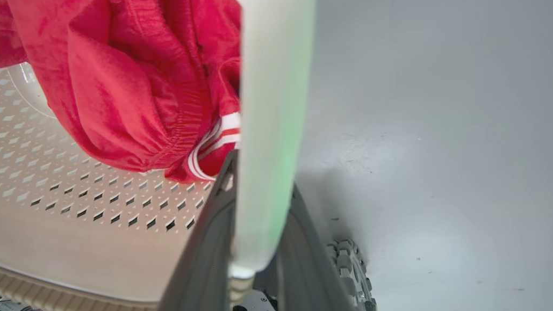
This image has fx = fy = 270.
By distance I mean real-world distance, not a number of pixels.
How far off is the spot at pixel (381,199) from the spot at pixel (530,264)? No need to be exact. 27 cm
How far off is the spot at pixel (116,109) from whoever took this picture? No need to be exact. 16 cm
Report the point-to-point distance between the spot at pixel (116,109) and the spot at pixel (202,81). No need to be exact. 6 cm
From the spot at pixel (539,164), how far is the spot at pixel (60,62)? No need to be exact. 55 cm
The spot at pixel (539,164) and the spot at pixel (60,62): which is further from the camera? The spot at pixel (539,164)
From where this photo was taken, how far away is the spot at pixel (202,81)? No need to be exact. 18 cm
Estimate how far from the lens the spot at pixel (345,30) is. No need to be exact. 33 cm
